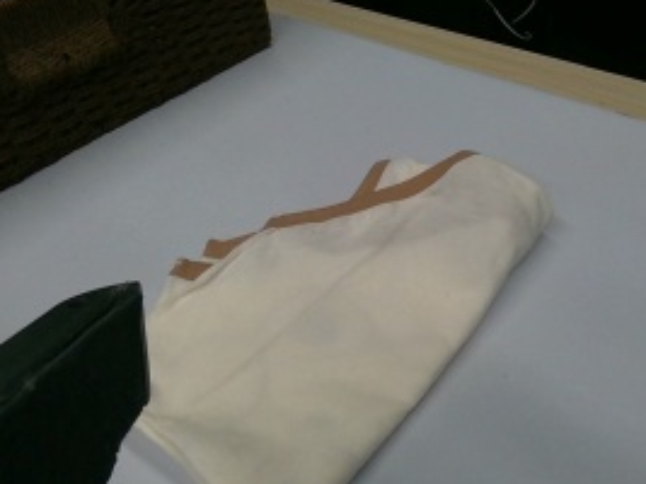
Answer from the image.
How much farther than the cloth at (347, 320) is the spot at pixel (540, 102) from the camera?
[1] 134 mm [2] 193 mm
[1]
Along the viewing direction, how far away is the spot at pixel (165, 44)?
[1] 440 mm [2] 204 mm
[1]
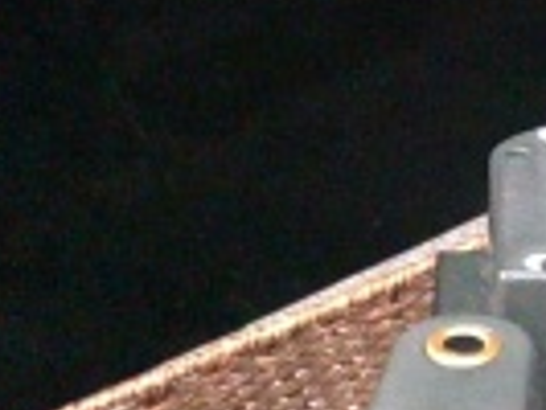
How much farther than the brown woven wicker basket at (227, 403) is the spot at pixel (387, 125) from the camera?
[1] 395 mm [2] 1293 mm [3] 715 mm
[3]
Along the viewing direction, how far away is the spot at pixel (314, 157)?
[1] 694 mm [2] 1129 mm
[2]
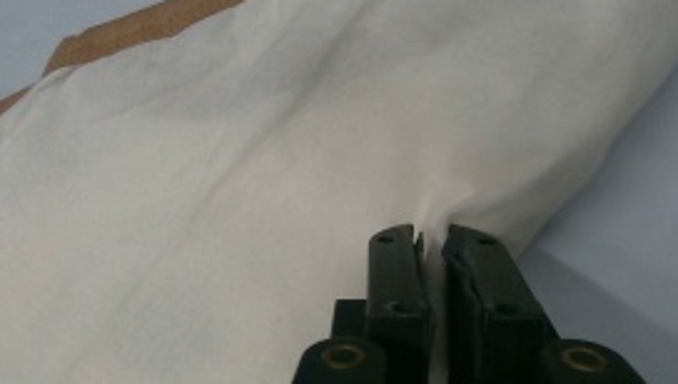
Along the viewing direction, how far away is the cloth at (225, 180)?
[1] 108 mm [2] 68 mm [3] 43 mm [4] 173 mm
[1]
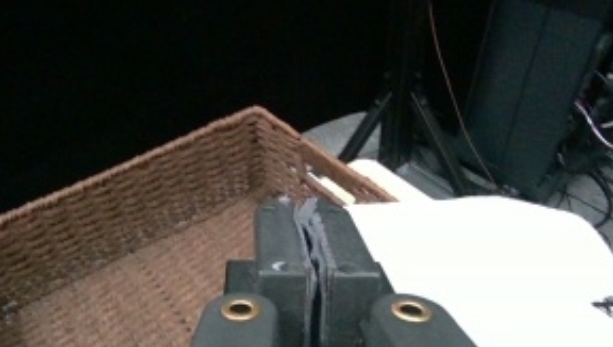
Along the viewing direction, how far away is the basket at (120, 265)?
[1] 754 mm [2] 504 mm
[2]
